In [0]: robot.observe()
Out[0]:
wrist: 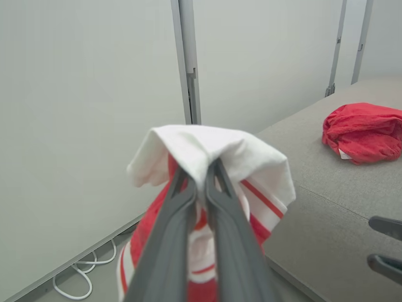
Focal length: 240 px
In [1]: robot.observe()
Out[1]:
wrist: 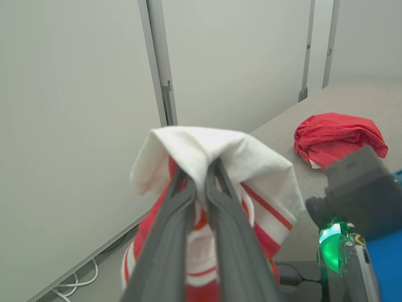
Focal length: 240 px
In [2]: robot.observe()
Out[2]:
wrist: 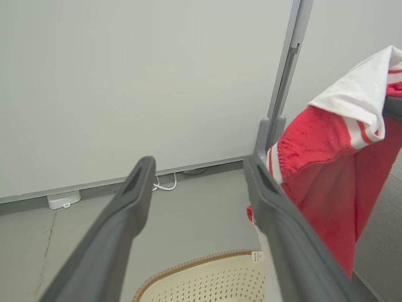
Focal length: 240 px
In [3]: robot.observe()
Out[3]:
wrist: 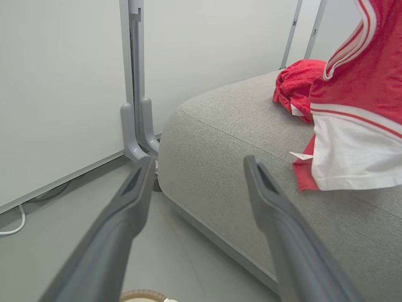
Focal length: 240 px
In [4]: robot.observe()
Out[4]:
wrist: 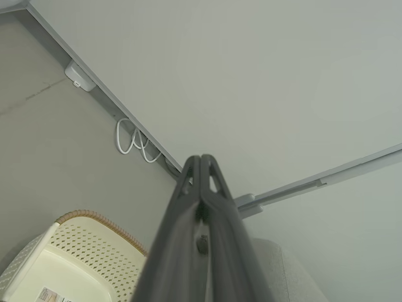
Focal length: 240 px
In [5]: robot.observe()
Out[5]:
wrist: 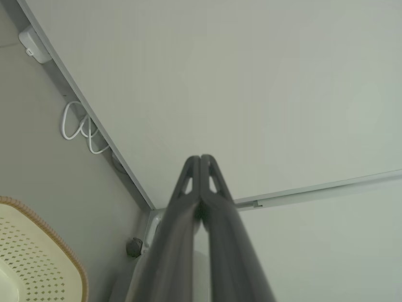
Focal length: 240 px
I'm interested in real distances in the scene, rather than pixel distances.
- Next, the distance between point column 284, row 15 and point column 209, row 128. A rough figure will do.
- 377 millimeters.
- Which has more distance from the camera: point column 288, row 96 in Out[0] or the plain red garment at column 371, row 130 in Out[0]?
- Point column 288, row 96 in Out[0].
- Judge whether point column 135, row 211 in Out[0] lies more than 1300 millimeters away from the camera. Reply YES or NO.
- NO.
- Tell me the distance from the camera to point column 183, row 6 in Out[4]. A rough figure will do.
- 585 millimeters.
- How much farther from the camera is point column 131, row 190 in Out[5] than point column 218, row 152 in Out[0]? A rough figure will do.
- 934 millimeters.
